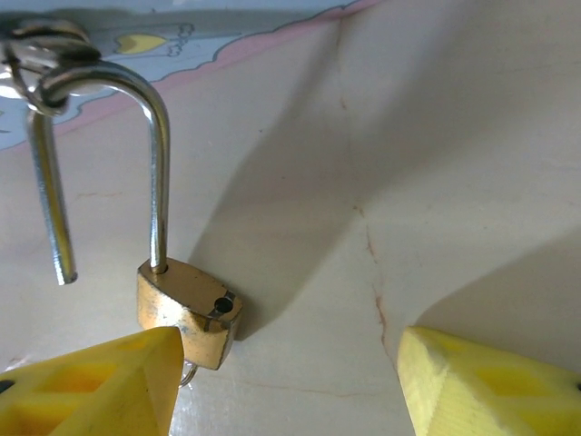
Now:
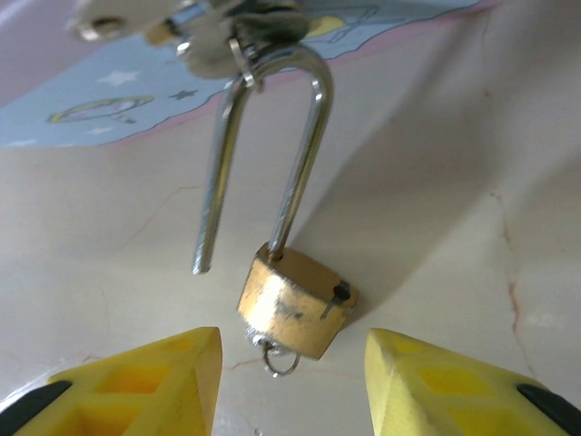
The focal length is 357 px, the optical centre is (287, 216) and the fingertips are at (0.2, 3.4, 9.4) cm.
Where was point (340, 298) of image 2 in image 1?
[219, 311]
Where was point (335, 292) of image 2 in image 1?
[216, 305]
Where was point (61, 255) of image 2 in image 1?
out of view
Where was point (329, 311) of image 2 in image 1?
[210, 324]
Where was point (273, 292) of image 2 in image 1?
[158, 307]
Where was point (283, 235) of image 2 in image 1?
[160, 250]
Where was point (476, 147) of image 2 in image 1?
[337, 159]
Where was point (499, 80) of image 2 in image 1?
[353, 91]
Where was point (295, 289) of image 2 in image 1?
[174, 303]
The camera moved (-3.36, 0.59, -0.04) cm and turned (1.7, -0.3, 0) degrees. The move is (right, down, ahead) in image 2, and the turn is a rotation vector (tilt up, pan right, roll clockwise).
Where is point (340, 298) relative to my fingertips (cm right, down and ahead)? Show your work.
Same point in image 1: (219, 311)
Lens distortion: small
With the camera's turn undone = (219, 311) rotated by (-1.7, 0.3, 0) degrees = (220, 322)
Shift in x = 220 − 340 = -120 px
Pixels from centre = 220 − 287 = -67 px
Depth = (focal length × move right − pixels from centre × move ahead) / shift = (357 × (-3.36) − (-67) × (-0.04)) / (-120) = (-1199.52 − 2.68) / (-120) = -1202.2 / (-120) = 10.0 cm
Right of the camera = (x − centre x) × depth / focal length = (340 − 287) × 10.0 / 357 = 1.5 cm
Down from the camera = (y − centre y) × depth / focal length = (298 − 216) × 10.0 / 357 = 2.3 cm
From the fingertips = (right, down, depth) − fingertips = (1.5, 2.3, 10.0) − (0.2, 3.4, 9.4) = (1.3, -1.1, 0.6) cm
Between the fingers? maybe
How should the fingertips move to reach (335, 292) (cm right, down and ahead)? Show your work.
Same point in image 1: (216, 305)
Lens distortion: small
With the camera's turn undone = (216, 305) rotated by (-1.7, 0.3, 0) degrees = (217, 316)
Shift in x = 217 − 335 = -118 px
Pixels from centre = 217 − 287 = -70 px
Depth = (focal length × move right − pixels from centre × move ahead) / shift = (357 × (-3.36) − (-70) × (-0.04)) / (-118) = (-1199.52 − 2.8) / (-118) = -1202.32 / (-118) = 10.2 cm
Right of the camera = (x − centre x) × depth / focal length = (335 − 287) × 10.2 / 357 = 1.4 cm
Down from the camera = (y − centre y) × depth / focal length = (292 − 216) × 10.2 / 357 = 2.2 cm
From the fingertips = (right, down, depth) − fingertips = (1.4, 2.2, 10.2) − (0.2, 3.4, 9.4) = (1.2, -1.2, 0.8) cm
Between the fingers? maybe
